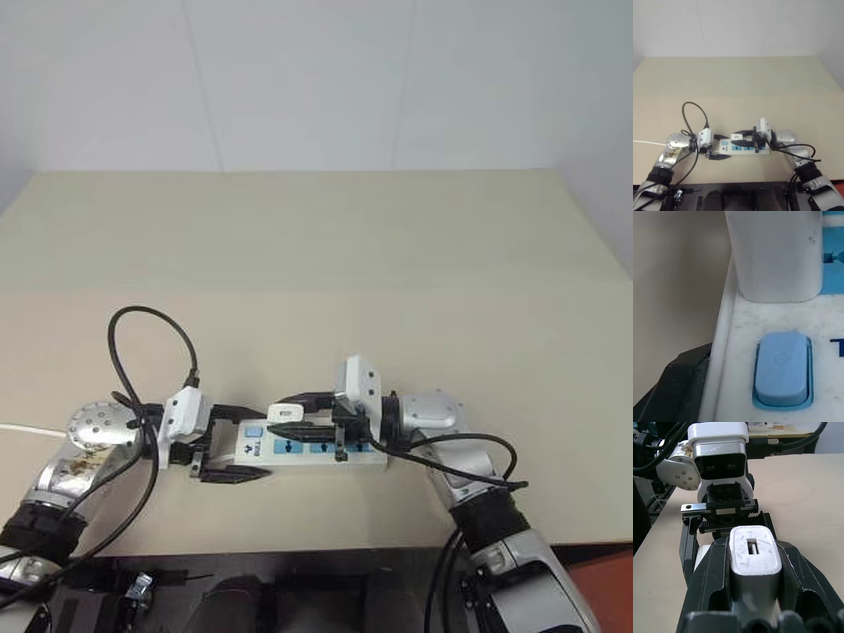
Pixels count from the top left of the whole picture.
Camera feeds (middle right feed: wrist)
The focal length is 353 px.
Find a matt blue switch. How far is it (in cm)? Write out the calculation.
Pixel: (783, 371)
Endpoints: (755, 370), (810, 370)
Span in the image = 810 - 755 = 55 px
True span: about 1.2 cm
Depth = focal length * true span / span in the image = 353 * 1.2 / 55 = 7.7 cm
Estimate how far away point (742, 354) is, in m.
0.082
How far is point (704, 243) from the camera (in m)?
0.173
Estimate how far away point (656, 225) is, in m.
0.188
